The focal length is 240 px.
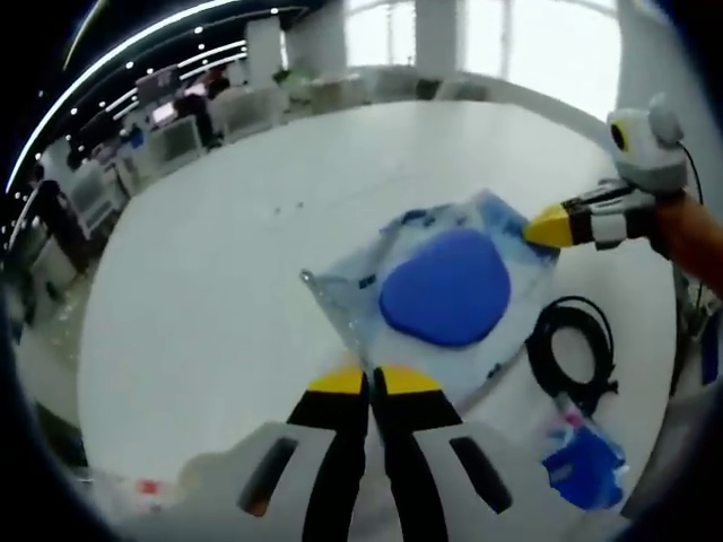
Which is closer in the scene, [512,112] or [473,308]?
[473,308]

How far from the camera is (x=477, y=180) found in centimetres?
37.4

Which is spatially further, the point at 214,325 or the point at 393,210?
the point at 393,210

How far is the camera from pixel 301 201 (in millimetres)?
339

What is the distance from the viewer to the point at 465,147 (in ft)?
1.60

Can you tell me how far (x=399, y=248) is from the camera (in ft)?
0.58

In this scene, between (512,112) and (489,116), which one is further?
(512,112)

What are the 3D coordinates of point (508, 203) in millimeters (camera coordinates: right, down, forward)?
(217, -97, 324)

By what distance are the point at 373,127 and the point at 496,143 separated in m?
0.35

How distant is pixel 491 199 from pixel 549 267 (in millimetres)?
84

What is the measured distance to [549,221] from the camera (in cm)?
15.1

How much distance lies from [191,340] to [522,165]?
26.14 inches

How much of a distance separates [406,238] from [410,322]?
70mm

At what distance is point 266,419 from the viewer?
5.69 inches

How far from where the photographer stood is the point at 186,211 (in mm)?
363

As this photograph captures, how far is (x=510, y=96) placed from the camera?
161.7 centimetres

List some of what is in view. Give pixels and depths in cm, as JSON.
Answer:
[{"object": "round white table", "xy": [226, 248], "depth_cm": 27.9}]

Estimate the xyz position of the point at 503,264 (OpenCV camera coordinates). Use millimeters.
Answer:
(104, 0, 168)
